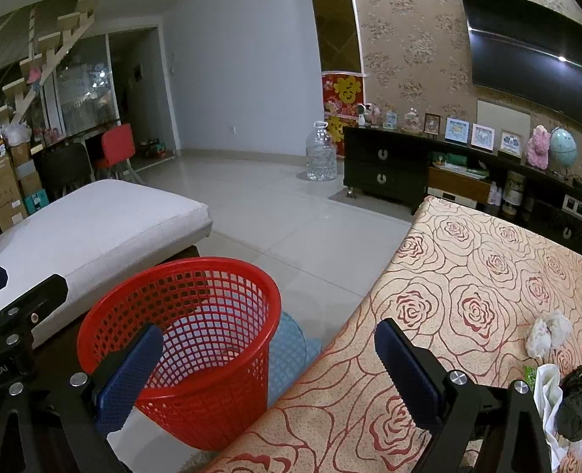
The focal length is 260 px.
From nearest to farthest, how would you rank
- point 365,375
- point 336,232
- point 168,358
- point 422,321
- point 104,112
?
point 365,375, point 422,321, point 168,358, point 336,232, point 104,112

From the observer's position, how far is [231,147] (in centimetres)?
277.4

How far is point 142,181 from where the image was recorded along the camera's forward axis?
252.9 cm

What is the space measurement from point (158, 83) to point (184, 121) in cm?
83.1

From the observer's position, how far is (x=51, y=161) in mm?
1465

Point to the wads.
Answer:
(539, 341)

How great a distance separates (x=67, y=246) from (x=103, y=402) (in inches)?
22.65

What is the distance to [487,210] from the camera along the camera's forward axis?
1.200 m

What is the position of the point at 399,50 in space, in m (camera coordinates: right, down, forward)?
(0.734, -1.227, 1.304)

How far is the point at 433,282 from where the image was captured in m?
0.334

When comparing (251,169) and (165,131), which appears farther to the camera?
(165,131)

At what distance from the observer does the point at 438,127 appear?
1.133 m

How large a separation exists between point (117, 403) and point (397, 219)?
4.703 feet

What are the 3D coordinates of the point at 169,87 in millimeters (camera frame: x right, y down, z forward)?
(-1620, -2103, 2943)

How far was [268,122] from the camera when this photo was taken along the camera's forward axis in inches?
90.69

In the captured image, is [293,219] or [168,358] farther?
[293,219]

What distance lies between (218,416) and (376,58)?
196.6cm

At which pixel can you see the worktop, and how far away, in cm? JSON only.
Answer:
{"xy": [464, 269], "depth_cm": 35.1}

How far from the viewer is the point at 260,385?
225 millimetres
